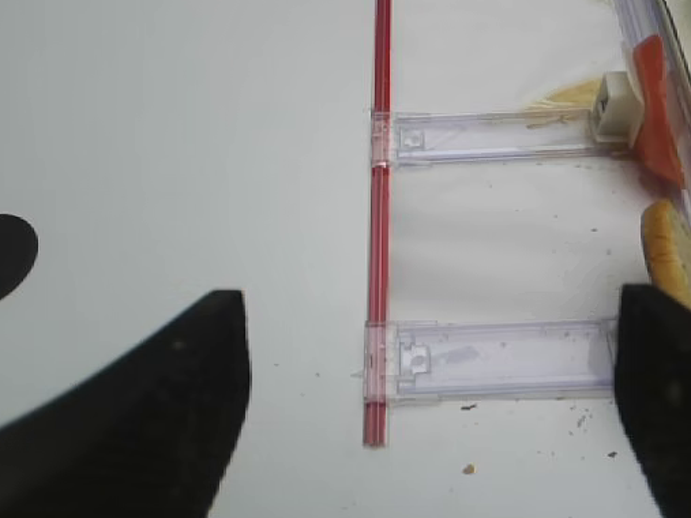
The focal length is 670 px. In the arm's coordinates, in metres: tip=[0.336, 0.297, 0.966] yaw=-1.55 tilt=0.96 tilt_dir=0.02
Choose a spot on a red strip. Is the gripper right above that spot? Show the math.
Red strip: pixel (382, 171)
Going straight down, the gripper lands at: (430, 501)
Error right in the picture ≈ -0.025 m
Error up in the picture ≈ 0.170 m
Picture right, in the arm's axes = (cos(yaw), sin(yaw)) = (cos(-1.55), sin(-1.55)) = (0.021, -1.000)
Picture up, in the arm's axes = (-sin(yaw), cos(yaw)) = (1.000, 0.021)
Move = error right × picture right + error up × picture up = -0.025 × (0.021, -1.000) + 0.170 × (1.000, 0.021) = (0.169, 0.029) m
Target = tip + move = (0.336, 0.297) + (0.169, 0.029) = (0.505, 0.326) m
Distance to move = √(0.169² + 0.029²) = 0.171 m
Lined up (within 0.02 m)? 0.171 ≥ 0.02, so no
